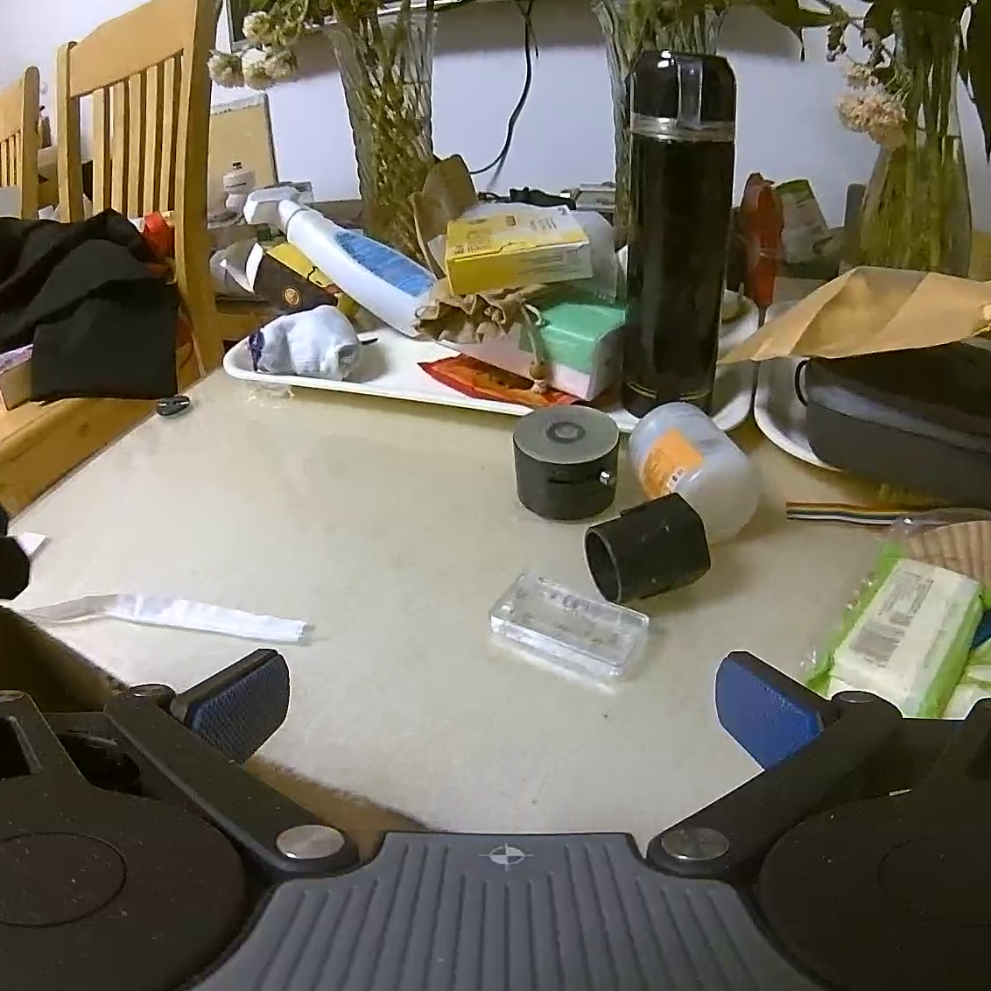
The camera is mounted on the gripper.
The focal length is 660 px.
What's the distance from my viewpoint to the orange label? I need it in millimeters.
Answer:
323
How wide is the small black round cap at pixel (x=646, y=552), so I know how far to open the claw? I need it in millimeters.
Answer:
57
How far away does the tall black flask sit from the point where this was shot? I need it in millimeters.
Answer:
299
